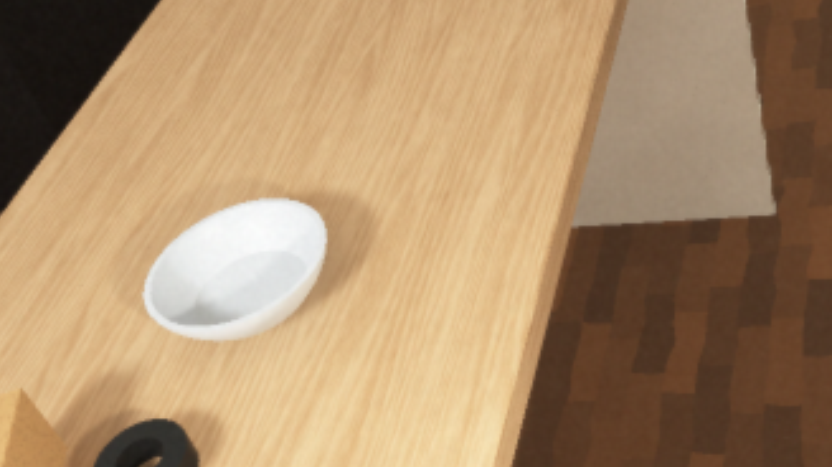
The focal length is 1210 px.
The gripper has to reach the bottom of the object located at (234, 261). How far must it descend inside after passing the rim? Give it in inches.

1

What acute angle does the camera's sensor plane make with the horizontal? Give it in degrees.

53

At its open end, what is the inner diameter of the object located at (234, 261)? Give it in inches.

5

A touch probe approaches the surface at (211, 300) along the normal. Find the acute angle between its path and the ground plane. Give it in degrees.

89

